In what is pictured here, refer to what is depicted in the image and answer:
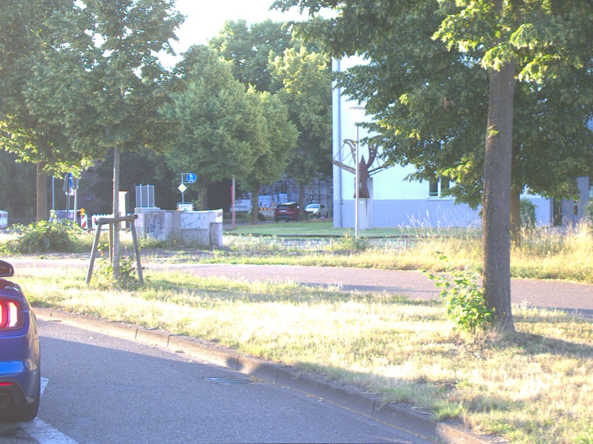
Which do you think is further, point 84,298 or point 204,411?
point 84,298

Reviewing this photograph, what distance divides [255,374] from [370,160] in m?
48.8

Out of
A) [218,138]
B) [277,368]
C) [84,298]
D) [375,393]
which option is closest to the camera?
[375,393]

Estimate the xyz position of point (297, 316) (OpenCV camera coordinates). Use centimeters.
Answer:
(1, 109, 1474)

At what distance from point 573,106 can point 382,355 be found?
49.3 ft

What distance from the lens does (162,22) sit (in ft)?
65.7

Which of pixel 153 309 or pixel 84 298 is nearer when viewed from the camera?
pixel 153 309

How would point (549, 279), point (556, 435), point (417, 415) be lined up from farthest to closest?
point (549, 279) → point (417, 415) → point (556, 435)

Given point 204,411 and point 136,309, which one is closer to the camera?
point 204,411

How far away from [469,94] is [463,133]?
199cm

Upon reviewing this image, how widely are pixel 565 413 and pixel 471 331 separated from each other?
14.0ft

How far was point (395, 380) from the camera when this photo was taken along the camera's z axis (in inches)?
370

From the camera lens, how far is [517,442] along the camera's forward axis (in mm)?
7318

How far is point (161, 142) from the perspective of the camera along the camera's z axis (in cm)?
2117

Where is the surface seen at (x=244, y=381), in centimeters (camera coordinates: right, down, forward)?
(-43, 131, 1048)

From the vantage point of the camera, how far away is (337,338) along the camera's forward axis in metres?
12.4

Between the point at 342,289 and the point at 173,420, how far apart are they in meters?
10.8

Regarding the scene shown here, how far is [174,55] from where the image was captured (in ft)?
71.6

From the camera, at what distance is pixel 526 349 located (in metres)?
11.6

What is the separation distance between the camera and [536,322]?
46.6 feet

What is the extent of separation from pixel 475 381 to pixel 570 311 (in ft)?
20.3

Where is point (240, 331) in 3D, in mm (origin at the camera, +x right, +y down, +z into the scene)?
(-570, 1101, 12869)

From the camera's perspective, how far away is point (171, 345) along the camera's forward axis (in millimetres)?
13134
